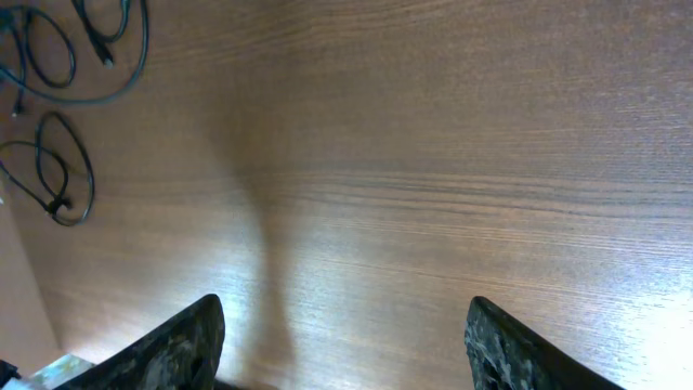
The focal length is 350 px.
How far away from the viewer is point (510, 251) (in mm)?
314

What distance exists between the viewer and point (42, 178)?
25.94 inches

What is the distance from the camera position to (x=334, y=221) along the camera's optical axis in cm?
39.0

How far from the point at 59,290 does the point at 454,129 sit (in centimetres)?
88.5

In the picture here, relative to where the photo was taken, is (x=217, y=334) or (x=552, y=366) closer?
(x=552, y=366)

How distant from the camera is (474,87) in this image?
29.3cm

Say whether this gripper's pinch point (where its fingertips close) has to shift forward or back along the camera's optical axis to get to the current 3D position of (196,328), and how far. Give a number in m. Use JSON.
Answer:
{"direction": "back", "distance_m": 0.018}

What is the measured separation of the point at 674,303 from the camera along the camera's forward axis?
0.27 meters

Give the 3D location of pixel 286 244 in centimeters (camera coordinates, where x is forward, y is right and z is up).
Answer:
(43.0, -7.0, -6.2)

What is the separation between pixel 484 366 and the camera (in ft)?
0.27

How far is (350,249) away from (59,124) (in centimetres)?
55.7

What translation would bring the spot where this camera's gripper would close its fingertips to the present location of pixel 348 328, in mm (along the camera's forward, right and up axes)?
(327, 6, -127)

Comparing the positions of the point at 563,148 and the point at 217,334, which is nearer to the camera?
the point at 217,334

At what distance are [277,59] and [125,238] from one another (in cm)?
43.0

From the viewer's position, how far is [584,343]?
0.31 metres

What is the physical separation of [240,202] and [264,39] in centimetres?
19.5

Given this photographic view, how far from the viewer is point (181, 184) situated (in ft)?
1.60

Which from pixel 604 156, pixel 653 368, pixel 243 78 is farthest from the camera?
pixel 243 78

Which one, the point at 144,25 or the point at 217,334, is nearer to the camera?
the point at 217,334

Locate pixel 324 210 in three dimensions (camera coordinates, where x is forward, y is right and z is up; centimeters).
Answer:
(39.3, -2.1, -1.9)

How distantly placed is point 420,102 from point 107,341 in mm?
786

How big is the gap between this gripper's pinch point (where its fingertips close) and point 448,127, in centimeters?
25.3

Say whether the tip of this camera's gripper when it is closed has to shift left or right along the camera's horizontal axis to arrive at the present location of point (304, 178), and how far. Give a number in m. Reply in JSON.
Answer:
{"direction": "left", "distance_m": 0.043}

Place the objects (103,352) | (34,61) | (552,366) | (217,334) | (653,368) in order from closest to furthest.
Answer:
(552,366)
(217,334)
(653,368)
(34,61)
(103,352)

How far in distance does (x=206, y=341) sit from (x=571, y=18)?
308mm

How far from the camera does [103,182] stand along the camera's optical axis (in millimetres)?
573

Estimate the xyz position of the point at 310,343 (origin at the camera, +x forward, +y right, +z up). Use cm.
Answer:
(45.6, -4.3, -19.6)
